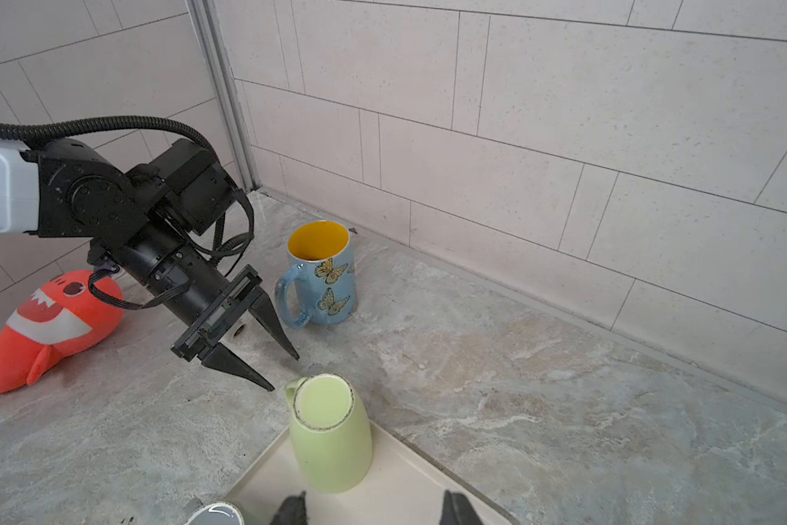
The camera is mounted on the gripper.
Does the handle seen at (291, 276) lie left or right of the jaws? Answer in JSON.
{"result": "left"}
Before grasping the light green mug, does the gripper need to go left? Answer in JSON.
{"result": true}
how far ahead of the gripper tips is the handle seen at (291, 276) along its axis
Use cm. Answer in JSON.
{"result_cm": 40.5}
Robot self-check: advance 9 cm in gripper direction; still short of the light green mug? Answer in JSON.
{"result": true}
